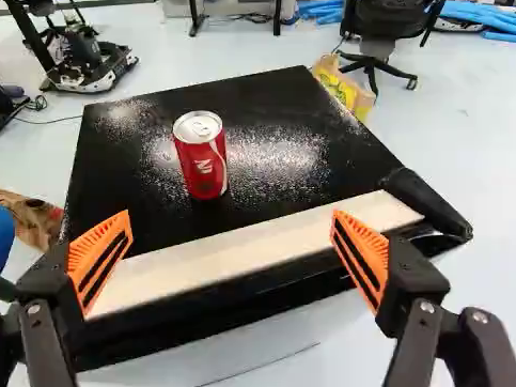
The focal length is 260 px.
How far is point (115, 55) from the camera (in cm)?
212.5
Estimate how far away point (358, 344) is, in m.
0.858
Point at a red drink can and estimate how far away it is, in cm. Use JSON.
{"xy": [198, 129], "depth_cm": 27.4}
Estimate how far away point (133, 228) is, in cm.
31.1
